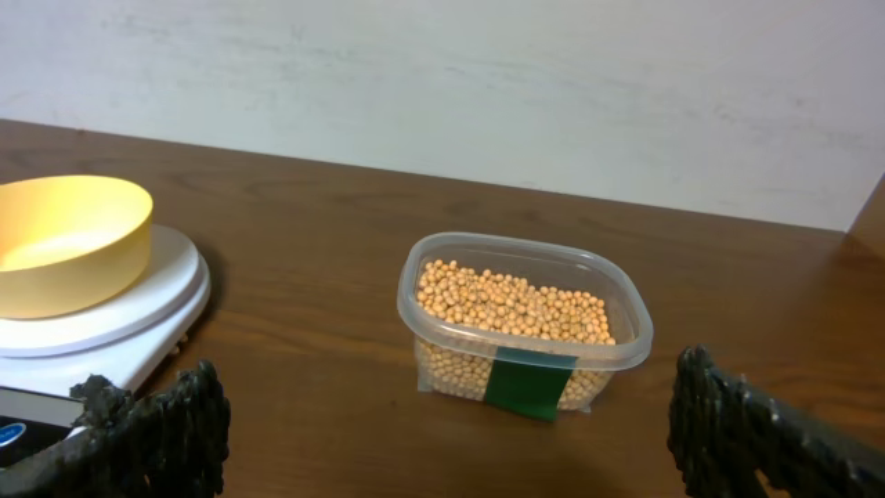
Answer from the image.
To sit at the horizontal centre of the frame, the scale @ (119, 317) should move right.
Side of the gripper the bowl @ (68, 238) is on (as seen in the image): left
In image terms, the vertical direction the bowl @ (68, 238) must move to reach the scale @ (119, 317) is down.
